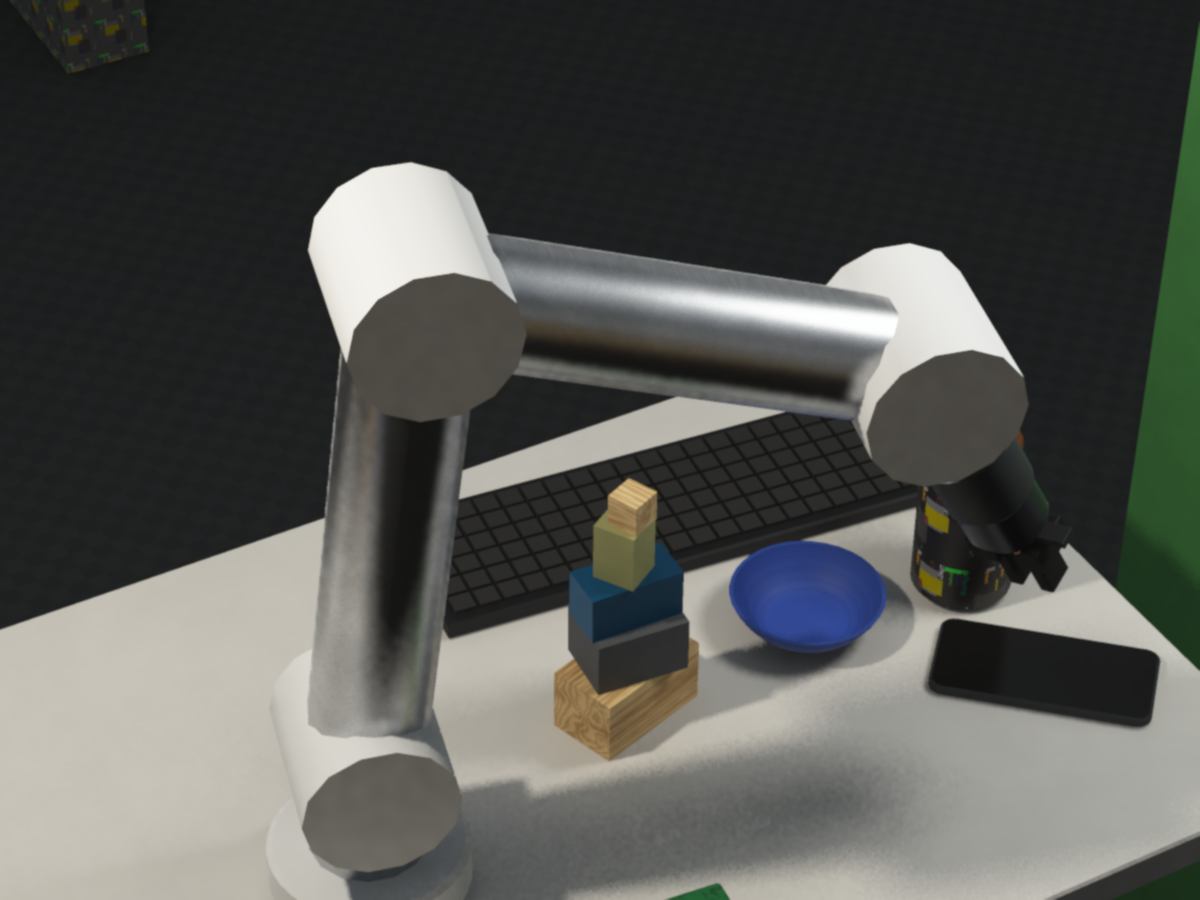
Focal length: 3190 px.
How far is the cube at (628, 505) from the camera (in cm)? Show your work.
Physical size ≈ 3.5 cm
Opposite edges: (609, 496), (655, 518)
Size in pixels = √((655 - 609)² + (518 - 496)²) = 51 px
Distance from the camera = focal length × physical size / size in pixels = 3190 × 3.5 / 51 = 218.9 cm
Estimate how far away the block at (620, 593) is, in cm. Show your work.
Physical size ≈ 8.0 cm
Opposite edges: (570, 611), (683, 573)
Size in pixels = √((683 - 570)² + (611 - 573)²) = 119 px
Distance from the camera = focal length × physical size / size in pixels = 3190 × 8.0 / 119 = 214.5 cm
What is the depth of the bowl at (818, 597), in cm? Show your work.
Physical size ≈ 11.1 cm
Opposite edges: (730, 597), (885, 597)
Size in pixels = 885 - 730 = 155 px
Distance from the camera = focal length × physical size / size in pixels = 3190 × 11.1 / 155 = 228.4 cm
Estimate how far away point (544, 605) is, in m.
2.30
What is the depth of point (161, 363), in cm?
393.3
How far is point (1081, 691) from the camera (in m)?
2.23
